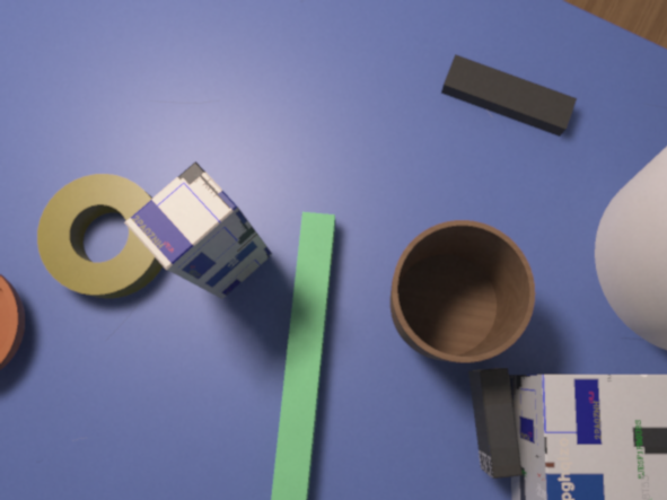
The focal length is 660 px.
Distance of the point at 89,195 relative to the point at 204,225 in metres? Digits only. 0.129
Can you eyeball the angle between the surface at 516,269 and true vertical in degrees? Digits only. 1
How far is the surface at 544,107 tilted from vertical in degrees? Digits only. 90
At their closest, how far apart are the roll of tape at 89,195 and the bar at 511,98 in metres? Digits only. 0.174
